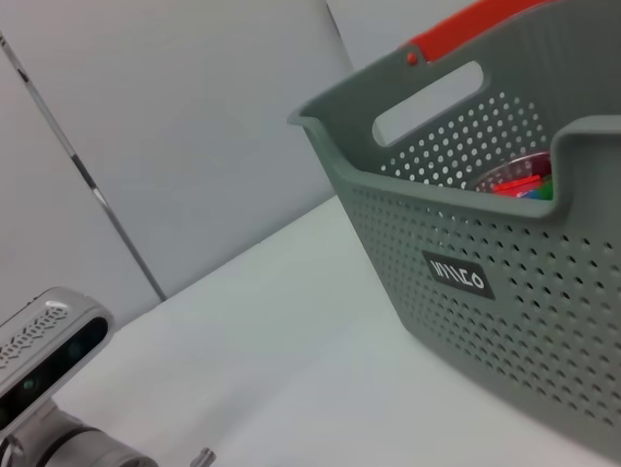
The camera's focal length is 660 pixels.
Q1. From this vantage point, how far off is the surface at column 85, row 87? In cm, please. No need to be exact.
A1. 79 centimeters

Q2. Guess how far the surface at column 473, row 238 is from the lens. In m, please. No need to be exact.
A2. 0.32 meters

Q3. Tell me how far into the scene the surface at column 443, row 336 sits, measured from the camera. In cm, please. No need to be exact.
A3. 43 centimeters

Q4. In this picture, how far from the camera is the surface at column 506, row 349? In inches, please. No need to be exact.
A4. 14 inches

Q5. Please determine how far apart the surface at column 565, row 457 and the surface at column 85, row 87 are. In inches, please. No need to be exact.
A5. 26 inches

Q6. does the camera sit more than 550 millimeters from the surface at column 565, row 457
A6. no

